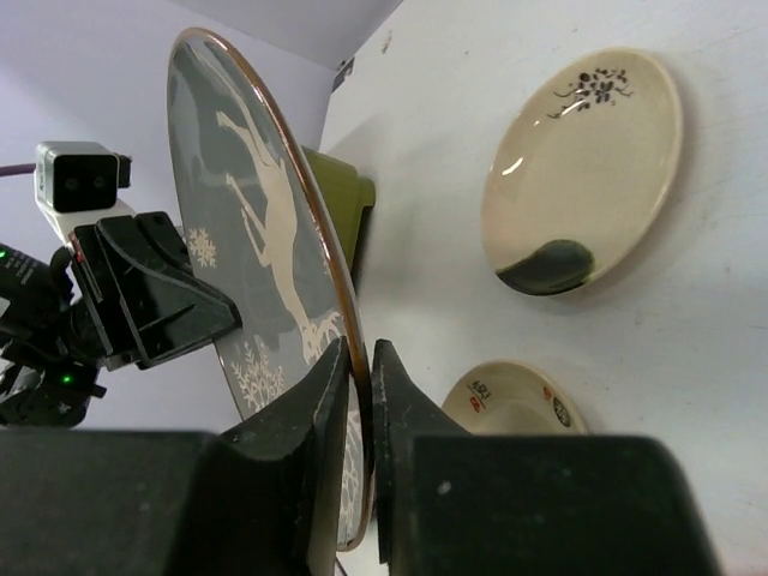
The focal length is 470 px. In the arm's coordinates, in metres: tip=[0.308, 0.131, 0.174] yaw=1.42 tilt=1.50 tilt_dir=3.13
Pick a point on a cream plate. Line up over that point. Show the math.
Cream plate: pixel (585, 167)
Spot straight below the gripper: (674, 414)
Offset right in the picture ≈ -0.004 m
Offset up in the picture ≈ 0.156 m
Picture right, in the arm's axes = (cos(yaw), sin(yaw)) = (cos(1.42), sin(1.42)) = (0.150, 0.989)
Picture up, in the arm's axes = (-sin(yaw), cos(yaw)) = (-0.989, 0.150)
Move = offset right × picture right + offset up × picture up = -0.004 × (0.150, 0.989) + 0.156 × (-0.989, 0.150) = (-0.155, 0.019) m
New position = tip + move = (0.308, 0.131) + (-0.155, 0.019) = (0.153, 0.150) m
Distance to move = √((-0.155)² + 0.019²) = 0.156 m
Lined up before the move (within 0.02 m)? 0.156 ≥ 0.02, so no
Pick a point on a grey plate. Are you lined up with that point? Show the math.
Grey plate: pixel (262, 243)
Spot straight below the gripper: (674, 414)
Offset right in the picture ≈ -0.050 m
Offset up in the picture ≈ 0.064 m
Picture right, in the arm's axes = (cos(yaw), sin(yaw)) = (cos(1.42), sin(1.42)) = (0.150, 0.989)
Picture up, in the arm's axes = (-sin(yaw), cos(yaw)) = (-0.989, 0.150)
Move = offset right × picture right + offset up × picture up = -0.050 × (0.150, 0.989) + 0.064 × (-0.989, 0.150) = (-0.071, -0.040) m
New position = tip + move = (0.308, 0.131) + (-0.071, -0.040) = (0.237, 0.091) m
Distance to move = √((-0.071)² + (-0.040)²) = 0.081 m
Lined up (within 0.02 m)? 0.081 ≥ 0.02, so no
